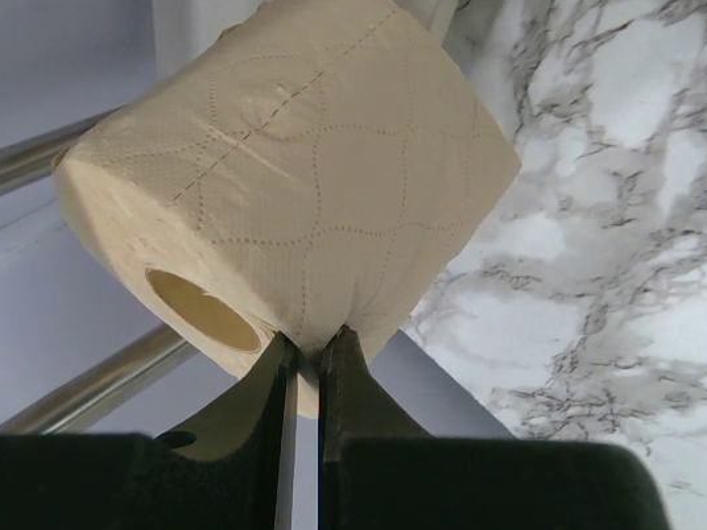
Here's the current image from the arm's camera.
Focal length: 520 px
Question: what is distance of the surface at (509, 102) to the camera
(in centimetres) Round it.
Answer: 27 centimetres

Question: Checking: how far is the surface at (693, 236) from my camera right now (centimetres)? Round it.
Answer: 24 centimetres

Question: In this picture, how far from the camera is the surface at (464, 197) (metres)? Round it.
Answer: 0.16 metres

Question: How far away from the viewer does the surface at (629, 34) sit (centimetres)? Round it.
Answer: 22 centimetres

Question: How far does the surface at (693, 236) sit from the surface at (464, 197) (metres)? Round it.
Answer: 0.15 metres

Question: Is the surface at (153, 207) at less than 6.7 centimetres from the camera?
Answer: No

